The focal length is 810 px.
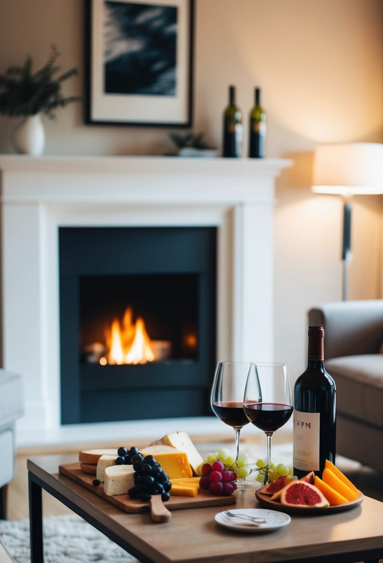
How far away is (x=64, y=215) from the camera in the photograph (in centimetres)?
406

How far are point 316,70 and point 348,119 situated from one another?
327 millimetres

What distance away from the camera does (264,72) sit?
4380mm

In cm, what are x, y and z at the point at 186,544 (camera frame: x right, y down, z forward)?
(-1, 47, 145)

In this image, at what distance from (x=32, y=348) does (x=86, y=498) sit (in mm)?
2270

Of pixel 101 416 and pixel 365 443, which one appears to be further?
pixel 101 416

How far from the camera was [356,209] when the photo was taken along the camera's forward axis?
462 centimetres

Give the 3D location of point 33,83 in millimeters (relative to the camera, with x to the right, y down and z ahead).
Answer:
(-758, -946, 3856)

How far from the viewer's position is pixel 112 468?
1.80 metres

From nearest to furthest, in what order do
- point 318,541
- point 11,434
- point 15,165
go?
point 318,541, point 11,434, point 15,165

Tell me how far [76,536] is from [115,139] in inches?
86.9

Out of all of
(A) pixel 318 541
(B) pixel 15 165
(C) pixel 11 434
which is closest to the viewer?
(A) pixel 318 541

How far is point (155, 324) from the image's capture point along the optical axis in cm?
443

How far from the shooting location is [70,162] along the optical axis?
3.93 meters

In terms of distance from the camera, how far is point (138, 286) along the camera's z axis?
14.4 ft

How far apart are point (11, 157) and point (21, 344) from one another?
914mm

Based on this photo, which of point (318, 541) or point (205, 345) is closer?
point (318, 541)

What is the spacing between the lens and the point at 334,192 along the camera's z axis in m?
4.33

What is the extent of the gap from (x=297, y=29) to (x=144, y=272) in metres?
1.58

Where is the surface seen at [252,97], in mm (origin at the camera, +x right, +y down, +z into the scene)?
(328, -992, 4360)

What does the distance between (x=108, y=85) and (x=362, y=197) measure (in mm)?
1580

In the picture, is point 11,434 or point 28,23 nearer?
point 11,434

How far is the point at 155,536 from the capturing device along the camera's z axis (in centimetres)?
150
